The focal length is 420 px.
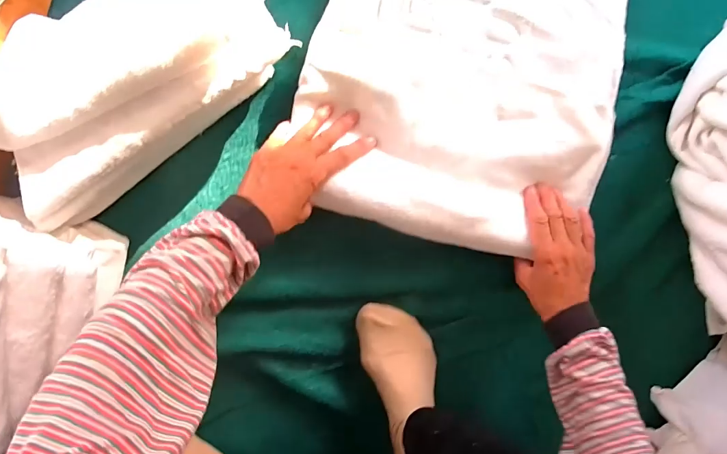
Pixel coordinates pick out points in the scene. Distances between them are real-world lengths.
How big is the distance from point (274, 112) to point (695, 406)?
0.713m

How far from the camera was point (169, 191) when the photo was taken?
0.463 m

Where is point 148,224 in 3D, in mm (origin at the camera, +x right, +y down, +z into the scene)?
(-263, -9, 466)

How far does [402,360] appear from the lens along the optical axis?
1.460 ft

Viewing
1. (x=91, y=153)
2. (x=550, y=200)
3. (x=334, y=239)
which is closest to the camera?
(x=91, y=153)

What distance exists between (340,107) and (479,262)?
246 mm

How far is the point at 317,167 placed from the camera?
40.1 centimetres

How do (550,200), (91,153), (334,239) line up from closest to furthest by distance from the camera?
(91,153), (550,200), (334,239)

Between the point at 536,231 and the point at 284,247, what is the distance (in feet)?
0.899

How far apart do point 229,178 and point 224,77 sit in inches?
5.15

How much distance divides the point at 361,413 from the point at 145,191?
38.5 cm

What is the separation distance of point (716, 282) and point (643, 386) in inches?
9.35

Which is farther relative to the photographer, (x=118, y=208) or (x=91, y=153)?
(x=118, y=208)

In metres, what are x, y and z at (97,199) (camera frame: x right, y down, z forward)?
(-0.311, -0.041, 0.422)

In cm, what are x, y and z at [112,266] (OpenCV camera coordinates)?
(-30.3, 3.9, 44.0)

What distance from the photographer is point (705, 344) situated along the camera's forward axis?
1.623 feet

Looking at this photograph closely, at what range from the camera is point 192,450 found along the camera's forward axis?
43.1 cm

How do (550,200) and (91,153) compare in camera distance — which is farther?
(550,200)

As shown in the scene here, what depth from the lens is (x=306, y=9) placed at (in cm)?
42.4

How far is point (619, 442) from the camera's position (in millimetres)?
307

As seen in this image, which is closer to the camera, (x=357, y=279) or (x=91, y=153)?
(x=91, y=153)

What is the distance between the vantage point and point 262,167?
392mm

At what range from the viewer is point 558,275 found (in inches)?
15.55
